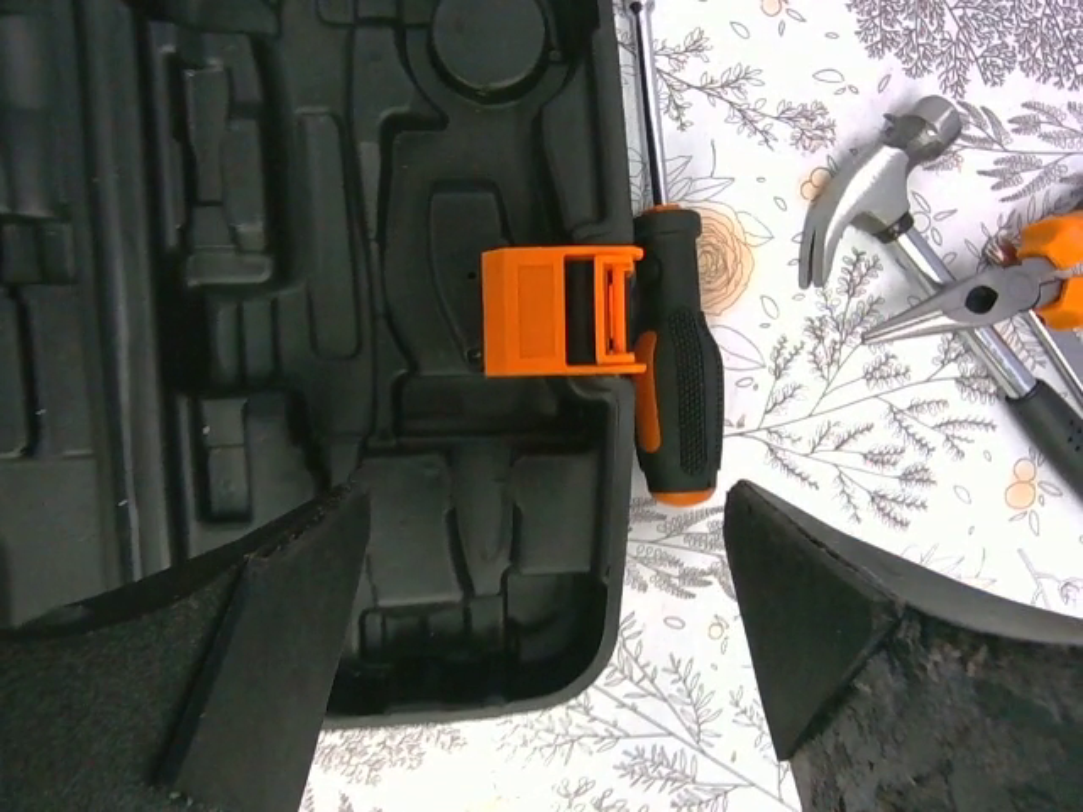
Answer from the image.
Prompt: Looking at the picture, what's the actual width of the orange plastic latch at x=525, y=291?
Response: About 4.1 cm.

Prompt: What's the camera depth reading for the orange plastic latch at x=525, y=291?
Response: About 18.5 cm.

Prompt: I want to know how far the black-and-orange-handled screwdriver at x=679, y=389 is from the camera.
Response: About 20.7 cm.

